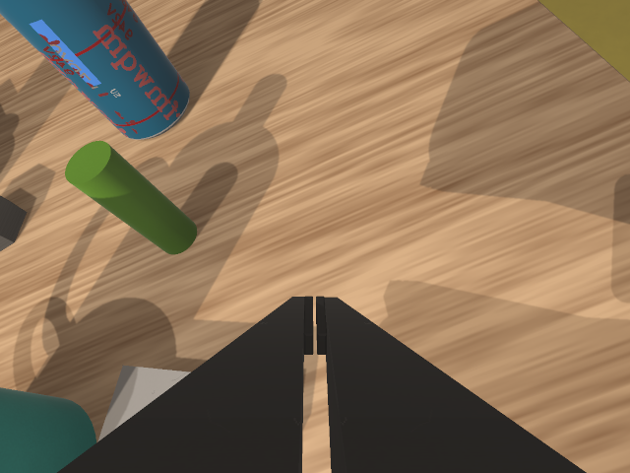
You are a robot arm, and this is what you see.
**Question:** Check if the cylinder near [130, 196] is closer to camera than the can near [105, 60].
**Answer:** Yes.

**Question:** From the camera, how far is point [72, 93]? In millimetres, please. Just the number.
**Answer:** 324

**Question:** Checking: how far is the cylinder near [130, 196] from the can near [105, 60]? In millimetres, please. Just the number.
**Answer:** 89

